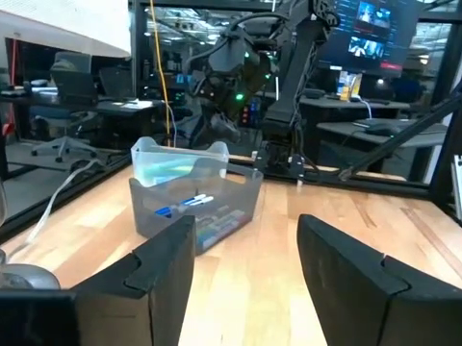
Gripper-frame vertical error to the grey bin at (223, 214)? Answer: Down 6.0 inches
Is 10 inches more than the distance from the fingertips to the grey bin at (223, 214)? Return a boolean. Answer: False
